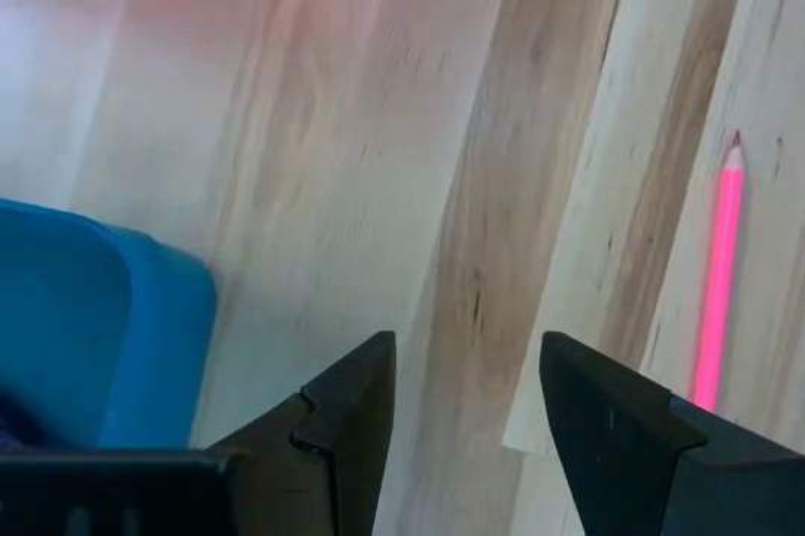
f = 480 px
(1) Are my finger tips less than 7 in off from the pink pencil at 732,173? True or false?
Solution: true
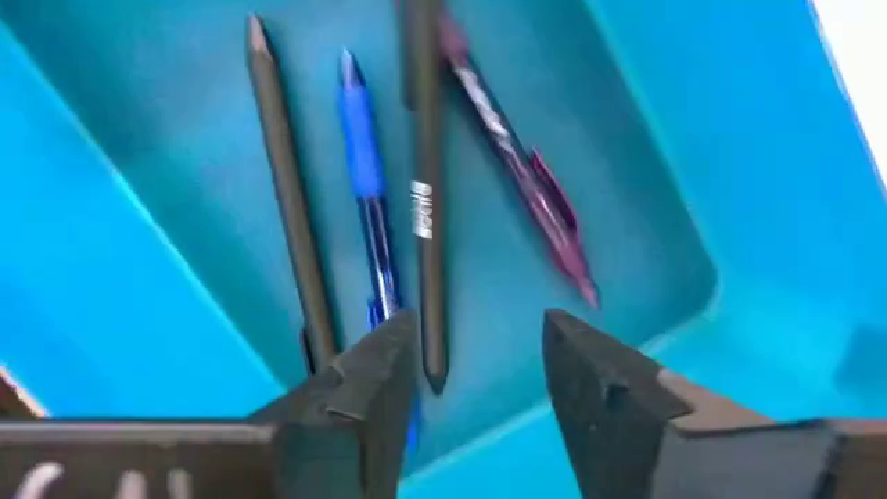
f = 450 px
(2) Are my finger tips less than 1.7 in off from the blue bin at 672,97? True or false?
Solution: false
